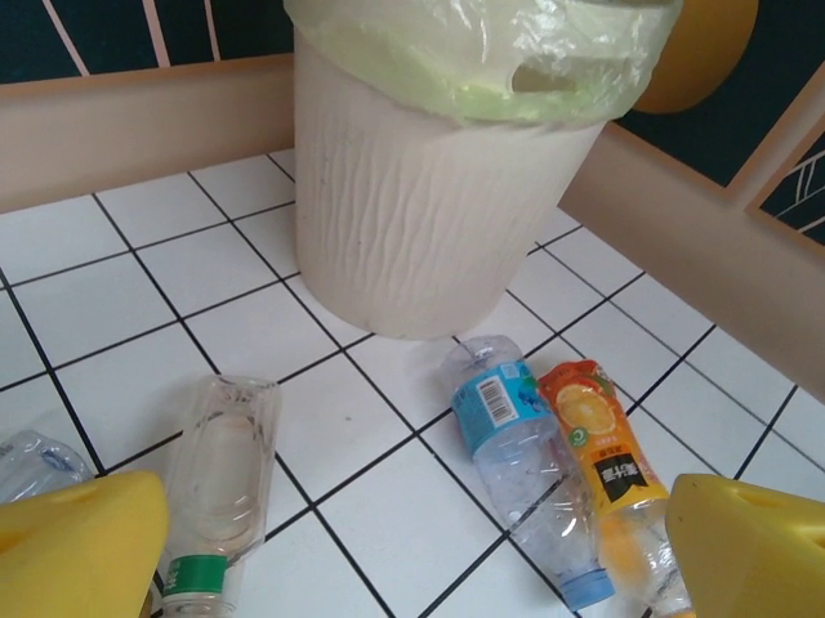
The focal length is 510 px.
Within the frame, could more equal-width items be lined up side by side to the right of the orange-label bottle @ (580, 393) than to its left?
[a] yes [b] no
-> [b]
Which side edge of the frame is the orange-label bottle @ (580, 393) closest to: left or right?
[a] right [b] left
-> [a]
